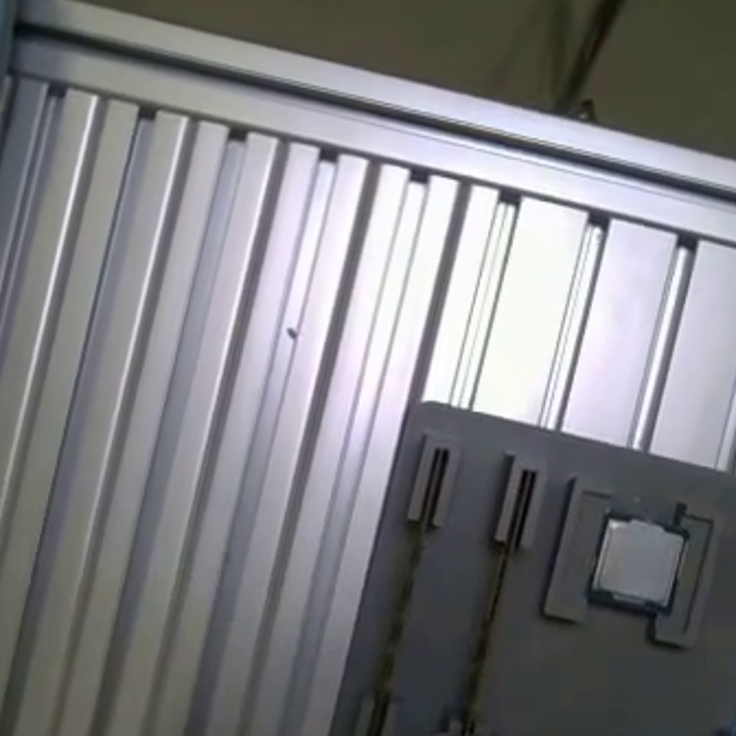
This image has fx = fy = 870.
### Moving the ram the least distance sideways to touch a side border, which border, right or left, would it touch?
Right

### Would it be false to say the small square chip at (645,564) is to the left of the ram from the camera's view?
Yes

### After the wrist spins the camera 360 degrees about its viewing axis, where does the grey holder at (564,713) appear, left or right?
Right

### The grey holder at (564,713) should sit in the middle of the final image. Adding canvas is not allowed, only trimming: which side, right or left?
Left

